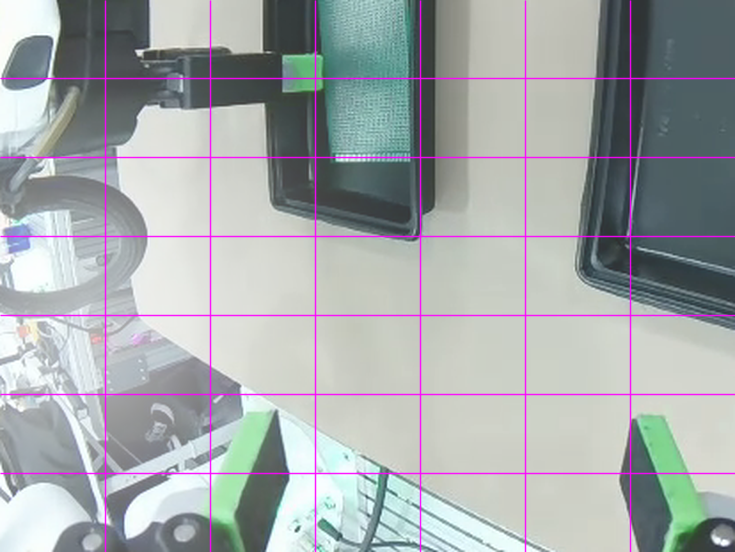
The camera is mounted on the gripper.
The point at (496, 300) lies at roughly thirty-five centimetres from the camera.
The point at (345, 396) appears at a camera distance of forty-eight centimetres.
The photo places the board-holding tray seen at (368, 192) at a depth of forty-one centimetres.
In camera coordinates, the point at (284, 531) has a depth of seventy-five centimetres.
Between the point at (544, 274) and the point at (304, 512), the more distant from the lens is the point at (304, 512).
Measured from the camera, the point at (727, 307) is twenty-three centimetres away.
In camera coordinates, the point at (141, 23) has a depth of thirty-two centimetres.
